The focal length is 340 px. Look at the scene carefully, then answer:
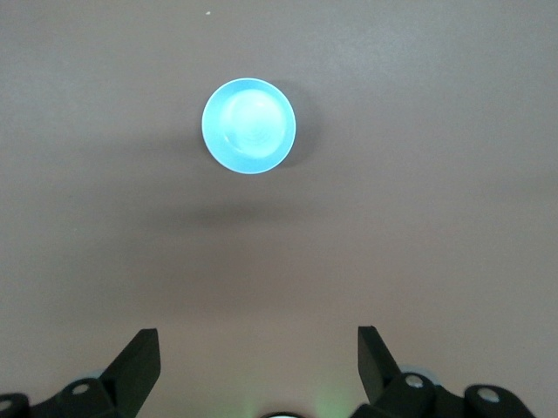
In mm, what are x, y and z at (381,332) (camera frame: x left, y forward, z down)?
(-171, 572, 208)

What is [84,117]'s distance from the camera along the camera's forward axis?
1.561 ft

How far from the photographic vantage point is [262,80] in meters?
0.445

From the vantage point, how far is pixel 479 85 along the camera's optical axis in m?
0.432

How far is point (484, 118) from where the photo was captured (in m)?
0.445

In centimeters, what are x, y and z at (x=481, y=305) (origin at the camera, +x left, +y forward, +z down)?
(-32.5, 54.2, 15.4)

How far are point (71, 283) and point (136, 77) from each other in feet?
1.198

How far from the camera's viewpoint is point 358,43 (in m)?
0.424

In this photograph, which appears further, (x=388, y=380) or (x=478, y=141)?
(x=478, y=141)

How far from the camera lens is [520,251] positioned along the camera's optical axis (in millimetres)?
506

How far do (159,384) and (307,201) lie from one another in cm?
46.2

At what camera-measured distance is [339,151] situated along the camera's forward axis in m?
0.473

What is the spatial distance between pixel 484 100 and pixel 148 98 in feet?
1.475

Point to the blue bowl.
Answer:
(248, 126)

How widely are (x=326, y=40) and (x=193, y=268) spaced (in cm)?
39.0

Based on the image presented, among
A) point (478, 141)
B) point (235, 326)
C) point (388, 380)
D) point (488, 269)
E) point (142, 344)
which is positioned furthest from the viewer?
point (235, 326)

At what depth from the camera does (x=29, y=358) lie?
25.00 inches

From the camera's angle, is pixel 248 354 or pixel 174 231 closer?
pixel 174 231
